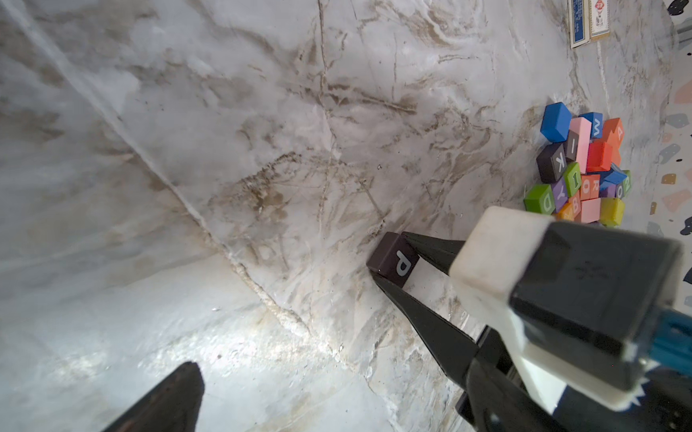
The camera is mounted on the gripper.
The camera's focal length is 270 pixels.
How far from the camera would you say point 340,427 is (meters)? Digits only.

0.195

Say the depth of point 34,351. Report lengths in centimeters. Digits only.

10.7

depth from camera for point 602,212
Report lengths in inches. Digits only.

15.1

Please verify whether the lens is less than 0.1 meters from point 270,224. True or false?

false

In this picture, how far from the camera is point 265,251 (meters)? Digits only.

0.158

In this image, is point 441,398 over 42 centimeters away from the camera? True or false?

false

